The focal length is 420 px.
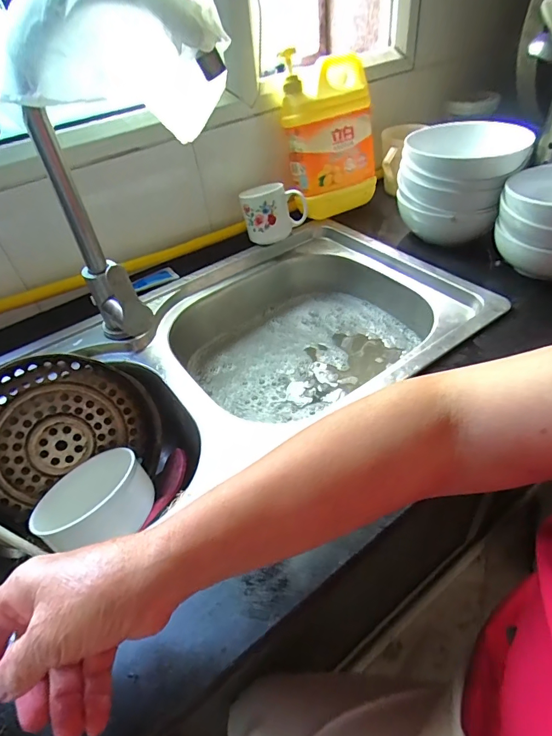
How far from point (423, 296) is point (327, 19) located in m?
0.626

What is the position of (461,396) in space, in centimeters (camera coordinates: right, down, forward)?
(11.2, 1.7, 25.1)

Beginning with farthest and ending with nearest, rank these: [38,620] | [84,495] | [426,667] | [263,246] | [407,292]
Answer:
[426,667], [263,246], [407,292], [84,495], [38,620]

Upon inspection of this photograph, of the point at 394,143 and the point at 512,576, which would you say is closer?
the point at 394,143

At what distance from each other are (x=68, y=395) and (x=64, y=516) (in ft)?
0.492

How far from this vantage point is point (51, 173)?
0.423 metres

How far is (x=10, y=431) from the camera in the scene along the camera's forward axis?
488 mm

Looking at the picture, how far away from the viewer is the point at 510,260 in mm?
581

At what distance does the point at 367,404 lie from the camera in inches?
10.46

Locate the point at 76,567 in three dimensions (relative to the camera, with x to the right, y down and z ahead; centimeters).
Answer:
(-10.4, 10.4, 21.7)

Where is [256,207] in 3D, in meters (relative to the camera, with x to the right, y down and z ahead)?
(-0.031, -0.247, 0.642)

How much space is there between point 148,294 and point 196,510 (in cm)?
43.6

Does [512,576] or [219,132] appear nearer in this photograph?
[219,132]

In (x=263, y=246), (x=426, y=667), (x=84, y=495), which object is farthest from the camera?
(x=426, y=667)

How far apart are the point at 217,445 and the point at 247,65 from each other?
0.535 m

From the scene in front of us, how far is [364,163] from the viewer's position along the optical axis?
2.332ft

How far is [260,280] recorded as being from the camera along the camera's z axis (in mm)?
691

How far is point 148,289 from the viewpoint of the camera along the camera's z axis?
61.0cm

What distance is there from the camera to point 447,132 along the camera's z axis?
2.104 feet

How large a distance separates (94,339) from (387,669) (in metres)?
0.828

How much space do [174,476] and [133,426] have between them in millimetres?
92

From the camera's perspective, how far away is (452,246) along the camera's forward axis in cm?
63.7

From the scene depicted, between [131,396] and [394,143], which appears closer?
[131,396]
